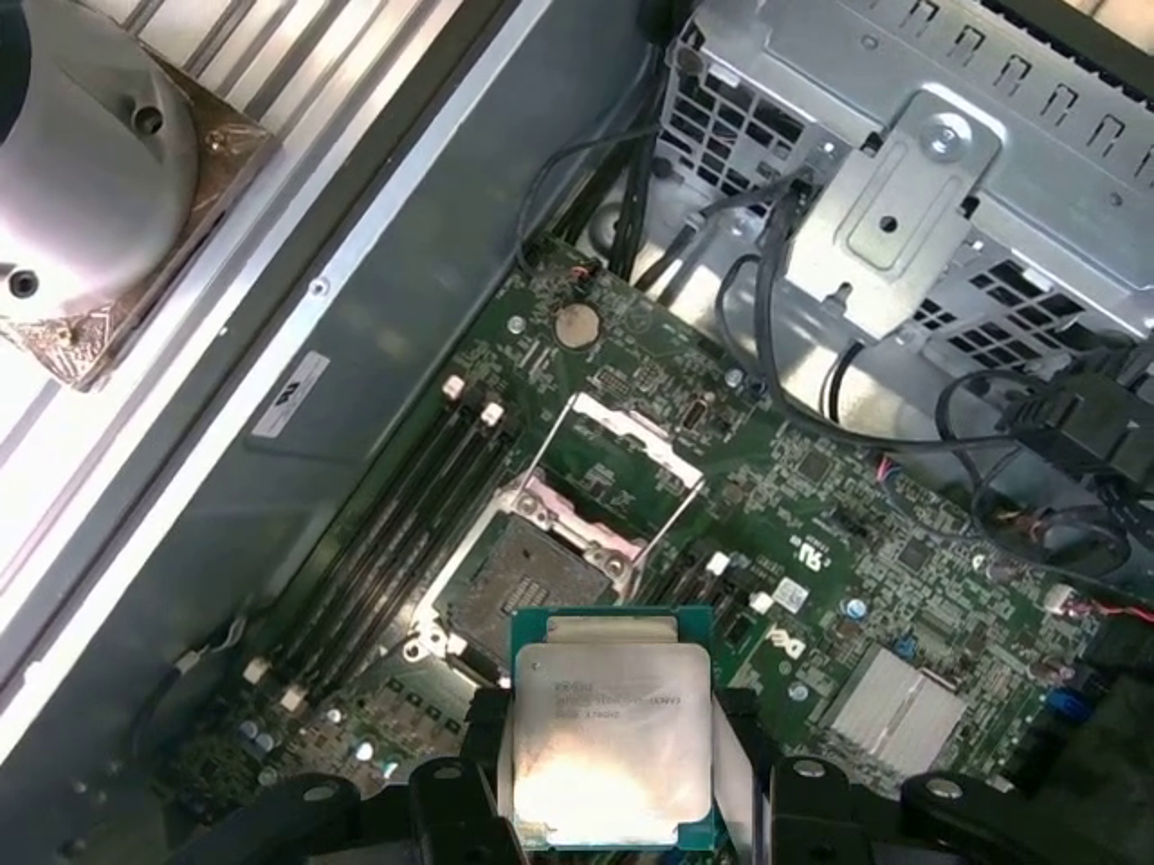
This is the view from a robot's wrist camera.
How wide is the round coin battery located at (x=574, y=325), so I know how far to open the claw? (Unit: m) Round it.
0.02 meters

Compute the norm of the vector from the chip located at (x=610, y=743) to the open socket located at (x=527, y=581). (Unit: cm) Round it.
16 centimeters

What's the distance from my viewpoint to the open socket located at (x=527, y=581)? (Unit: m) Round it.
0.31 meters

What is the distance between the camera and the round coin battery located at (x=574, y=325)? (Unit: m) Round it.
0.32 meters

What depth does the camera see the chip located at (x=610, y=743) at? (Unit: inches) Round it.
6 inches

